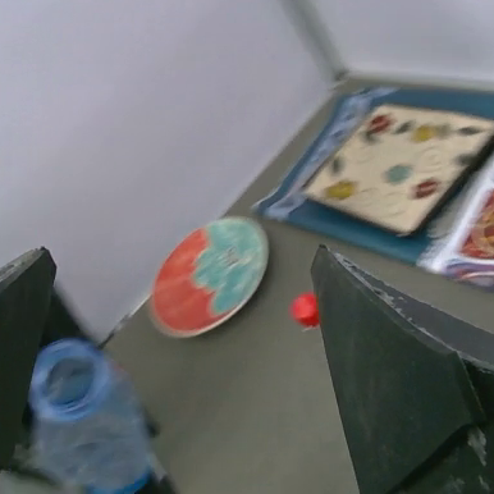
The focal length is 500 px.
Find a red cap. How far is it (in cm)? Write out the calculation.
Pixel: (305, 305)
Edges: (302, 293), (306, 327)
Size in pixels = √((306 - 302)² + (327 - 293)²) = 34 px
Physical size ≈ 3.2 cm
Distance from the camera = focal length · physical size / size in pixels = 500 · 3.2 / 34 = 47.1 cm
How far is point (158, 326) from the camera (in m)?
0.812
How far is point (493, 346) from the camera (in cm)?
8.2
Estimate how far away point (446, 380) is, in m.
0.074
